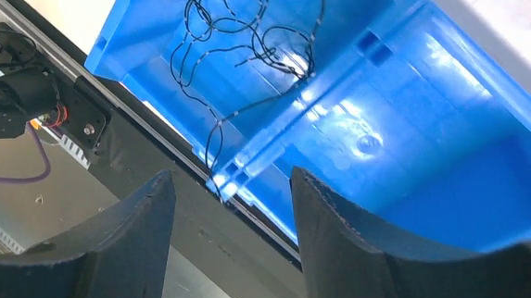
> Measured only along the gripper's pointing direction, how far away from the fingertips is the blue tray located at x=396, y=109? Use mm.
135
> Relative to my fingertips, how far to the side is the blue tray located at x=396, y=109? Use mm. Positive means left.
-143
